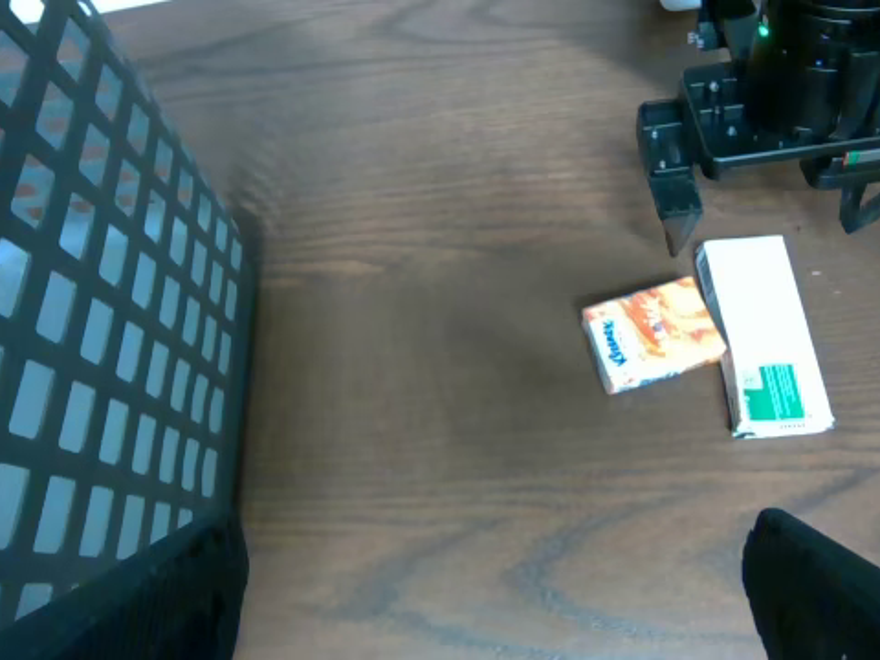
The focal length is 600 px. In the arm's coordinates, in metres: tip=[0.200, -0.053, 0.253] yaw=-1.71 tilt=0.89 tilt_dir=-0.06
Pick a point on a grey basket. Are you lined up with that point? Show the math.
Grey basket: at (79, 277)
Where the gripper would land if lowered vertically: (539, 586)
Gap right in the picture ≈ -0.176 m
Gap up in the picture ≈ 0.108 m
Picture right, in the arm's axes = (cos(yaw), sin(yaw)) = (cos(-1.71), sin(-1.71)) = (-0.139, -0.990)
Picture up, in the arm's axes = (-sin(yaw), cos(yaw)) = (0.990, -0.139)
Move = gap right × picture right + gap up × picture up = -0.176 × (-0.139, -0.990) + 0.108 × (0.990, -0.139) = (0.131, 0.159) m
New position = tip + move = (0.200, -0.053) + (0.131, 0.159) = (0.331, 0.106) m
Length of the move = √(0.131² + 0.159²) = 0.206 m
Lined up (within 0.02 m)? 0.206 ≥ 0.02, so no
